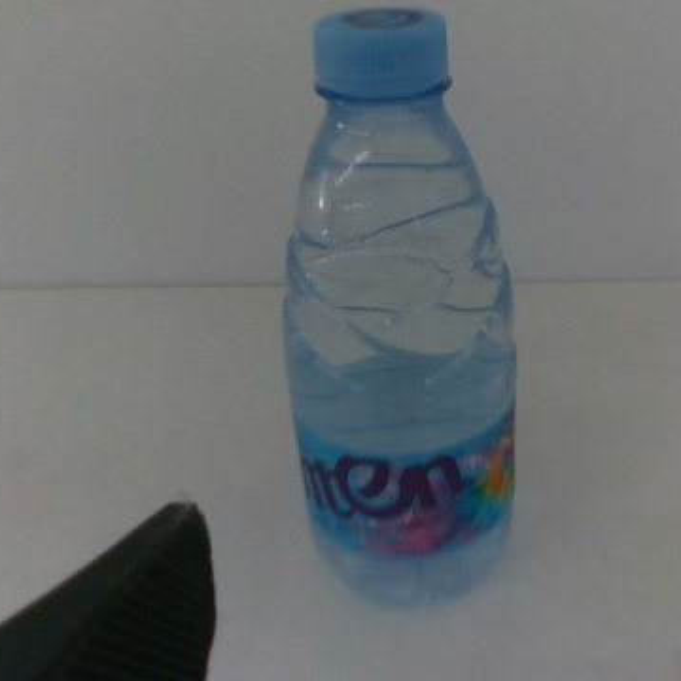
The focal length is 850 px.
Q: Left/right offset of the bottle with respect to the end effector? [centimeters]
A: 1.4 centimeters to the left
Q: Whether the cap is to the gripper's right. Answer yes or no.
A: no
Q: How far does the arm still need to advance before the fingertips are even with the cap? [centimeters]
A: 9.9 centimeters
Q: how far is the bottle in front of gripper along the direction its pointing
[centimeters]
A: 10.5 centimeters
